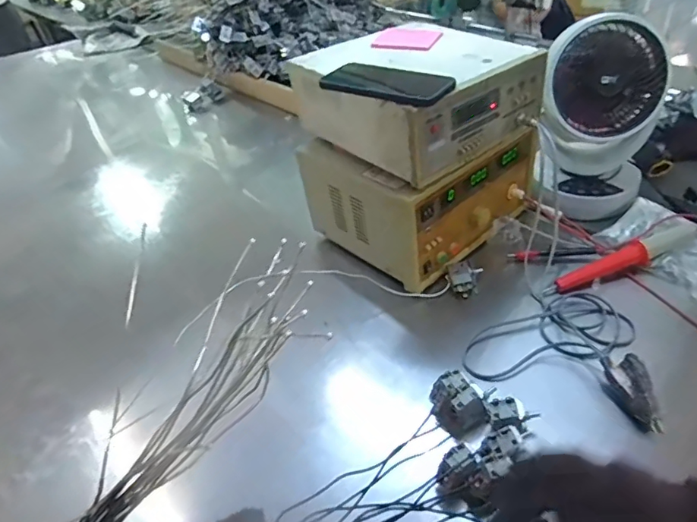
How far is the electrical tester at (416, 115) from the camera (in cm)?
71.8
